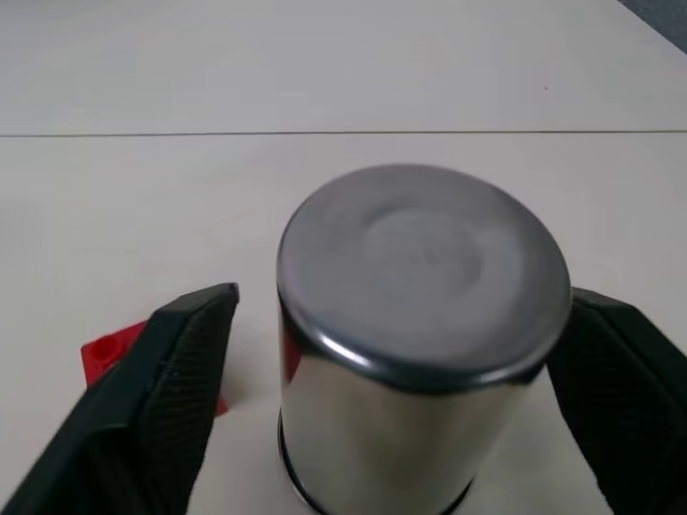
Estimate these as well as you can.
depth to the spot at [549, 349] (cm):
6.8
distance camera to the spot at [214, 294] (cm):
8.7
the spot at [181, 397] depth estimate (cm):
6.6
